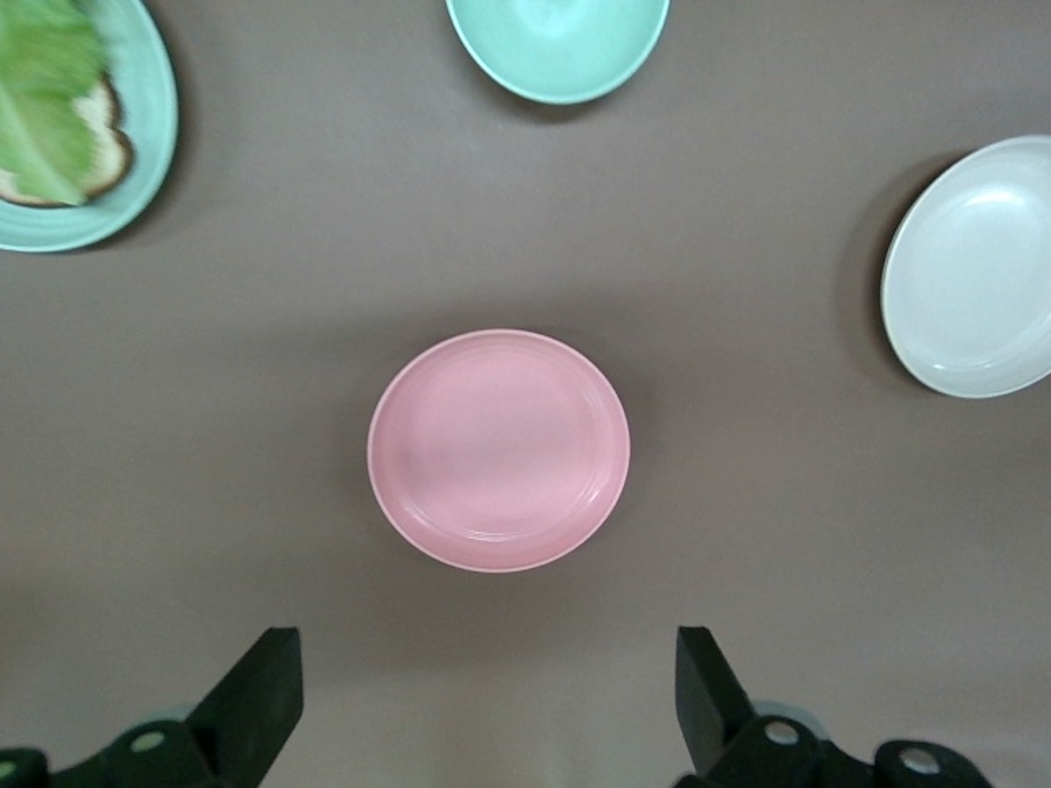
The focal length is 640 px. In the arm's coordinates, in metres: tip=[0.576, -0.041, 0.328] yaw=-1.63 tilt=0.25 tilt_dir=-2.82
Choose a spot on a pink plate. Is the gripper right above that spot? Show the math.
Pink plate: at (498, 448)
Where the gripper would land: (474, 347)
Error right in the image: about 0.015 m
Error up in the image: about -0.084 m
Image right, in the arm's axes = (cos(yaw), sin(yaw)) = (cos(-1.63), sin(-1.63)) = (-0.059, -0.998)
Image up, in the arm's axes = (-sin(yaw), cos(yaw)) = (0.998, -0.059)
Move = error right * image right + error up * image up = 0.015 * (-0.059, -0.998) + (-0.084) * (0.998, -0.059) = (-0.085, -0.010) m
Goal = tip + move = (0.576, -0.041) + (-0.085, -0.010) = (0.491, -0.051) m
Length of the move = sqrt((-0.085)^2 + (-0.010)^2) = 0.086 m
Lined up (within 0.02 m)? 0.086 >= 0.02, so no
